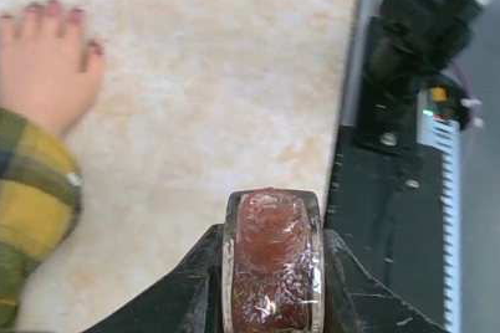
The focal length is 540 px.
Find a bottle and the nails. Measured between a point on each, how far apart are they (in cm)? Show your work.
Bottle: pixel (271, 287), depth ≈ 10.5 cm
Nails: pixel (54, 8), depth ≈ 50.7 cm
Difference in the image plane ≈ 27.4 cm
Depth difference = 50.7 - 10.5 = 40.2 cm
Distance = √(difference in the image plane² + depth difference²) = √(27.4² + 40.2²) = 48.6 cm
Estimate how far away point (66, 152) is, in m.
0.42
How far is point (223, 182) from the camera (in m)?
0.48
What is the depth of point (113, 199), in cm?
44.5
